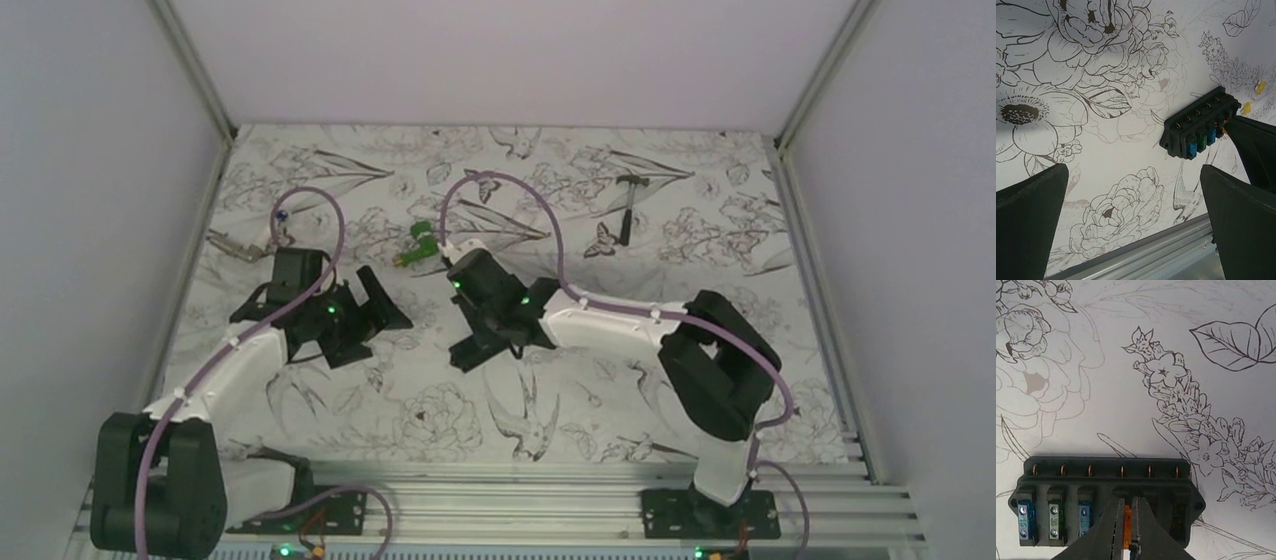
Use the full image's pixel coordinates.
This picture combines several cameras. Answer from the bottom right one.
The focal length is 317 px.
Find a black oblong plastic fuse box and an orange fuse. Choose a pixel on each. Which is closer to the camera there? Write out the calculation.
Black oblong plastic fuse box: at (1111, 483), depth ≈ 16.3 cm
Orange fuse: at (1127, 518), depth ≈ 11.7 cm
Compare the depths: 11.7 < 16.3
Answer: orange fuse
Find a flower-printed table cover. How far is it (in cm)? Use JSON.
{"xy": [1257, 418], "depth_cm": 18.1}
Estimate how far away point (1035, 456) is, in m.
0.18
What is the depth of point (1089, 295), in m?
0.17
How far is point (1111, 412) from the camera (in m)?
0.18
